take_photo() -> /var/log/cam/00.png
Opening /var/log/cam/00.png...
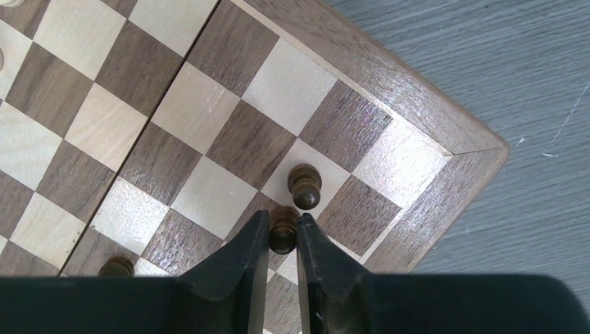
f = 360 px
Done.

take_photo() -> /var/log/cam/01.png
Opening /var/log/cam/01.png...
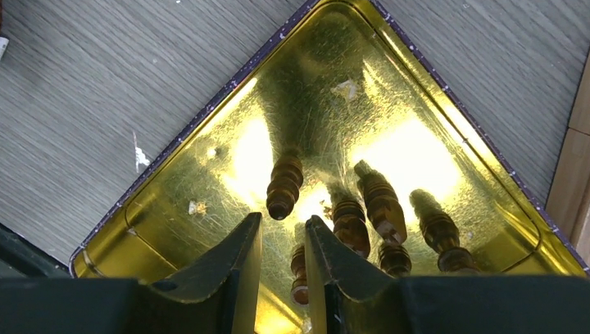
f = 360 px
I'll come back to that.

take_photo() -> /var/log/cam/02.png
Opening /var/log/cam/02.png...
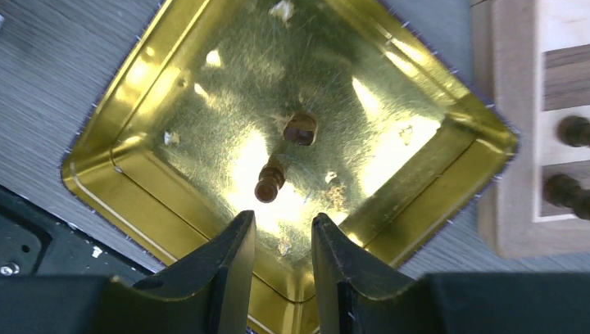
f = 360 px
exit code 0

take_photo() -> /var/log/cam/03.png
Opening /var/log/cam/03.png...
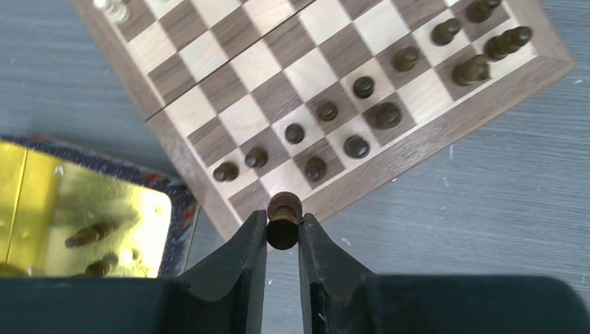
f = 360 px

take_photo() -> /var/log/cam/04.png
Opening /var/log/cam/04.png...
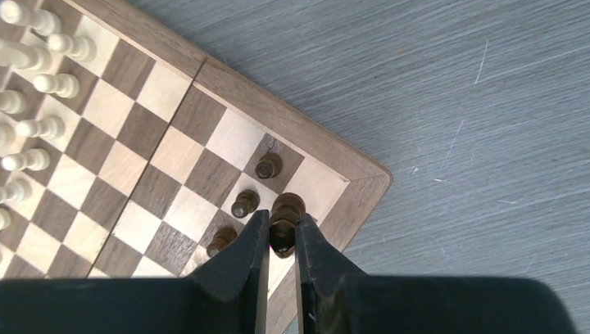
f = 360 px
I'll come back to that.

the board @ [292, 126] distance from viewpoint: 22.8 cm.
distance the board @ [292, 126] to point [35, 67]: 17.8 cm.
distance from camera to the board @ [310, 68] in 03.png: 26.7 cm.
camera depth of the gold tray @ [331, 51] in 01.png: 16.1 cm.
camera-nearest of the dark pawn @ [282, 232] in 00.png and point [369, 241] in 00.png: The dark pawn @ [282, 232] in 00.png.
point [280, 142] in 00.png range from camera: 15.8 cm.
